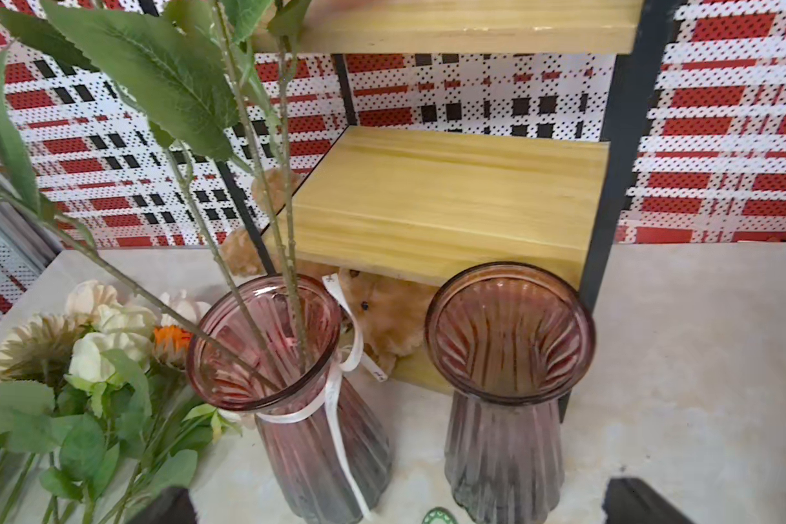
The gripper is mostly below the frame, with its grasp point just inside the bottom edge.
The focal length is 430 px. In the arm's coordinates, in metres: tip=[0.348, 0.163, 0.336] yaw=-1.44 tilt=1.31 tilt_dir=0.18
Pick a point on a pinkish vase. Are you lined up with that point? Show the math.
Pinkish vase: pixel (323, 459)
Going straight down, the gripper lands: below the image
Gap right in the image ≈ -0.090 m
Gap up in the image ≈ 0.115 m
Image right, in the arm's axes = (cos(yaw), sin(yaw)) = (cos(-1.44), sin(-1.44)) = (0.130, -0.991)
Image up, in the arm's axes = (-sin(yaw), cos(yaw)) = (0.991, 0.130)
Move = gap right × image right + gap up × image up = -0.090 × (0.130, -0.991) + 0.115 × (0.991, 0.130) = (0.102, 0.104) m
Target = tip + move = (0.348, 0.163) + (0.102, 0.104) = (0.450, 0.267) m
Length of the move = √(0.102² + 0.104²) = 0.146 m
Lined up (within 0.02 m)? 0.146 ≥ 0.02, so no
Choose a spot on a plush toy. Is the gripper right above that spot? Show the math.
Plush toy: pixel (387, 307)
Going straight down, the gripper lands: below the image
Gap right in the image ≈ -0.047 m
Gap up in the image ≈ 0.260 m
Image right, in the arm's axes = (cos(yaw), sin(yaw)) = (cos(-1.44), sin(-1.44)) = (0.130, -0.991)
Image up, in the arm's axes = (-sin(yaw), cos(yaw)) = (0.991, 0.130)
Move = gap right × image right + gap up × image up = -0.047 × (0.130, -0.991) + 0.260 × (0.991, 0.130) = (0.252, 0.080) m
Target = tip + move = (0.348, 0.163) + (0.252, 0.080) = (0.600, 0.243) m
Length of the move = √(0.252² + 0.080²) = 0.264 m
Lined up (within 0.02 m)? 0.264 ≥ 0.02, so no
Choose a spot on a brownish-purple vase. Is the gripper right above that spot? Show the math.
Brownish-purple vase: pixel (504, 459)
Going straight down, the gripper lands: below the image
Gap right in the image ≈ 0.041 m
Gap up in the image ≈ 0.106 m
Image right, in the arm's axes = (cos(yaw), sin(yaw)) = (cos(-1.44), sin(-1.44)) = (0.130, -0.991)
Image up, in the arm's axes = (-sin(yaw), cos(yaw)) = (0.991, 0.130)
Move = gap right × image right + gap up × image up = 0.041 × (0.130, -0.991) + 0.106 × (0.991, 0.130) = (0.110, -0.027) m
Target = tip + move = (0.348, 0.163) + (0.110, -0.027) = (0.458, 0.136) m
Length of the move = √(0.110² + (-0.027)²) = 0.113 m
Lined up (within 0.02 m)? 0.113 ≥ 0.02, so no
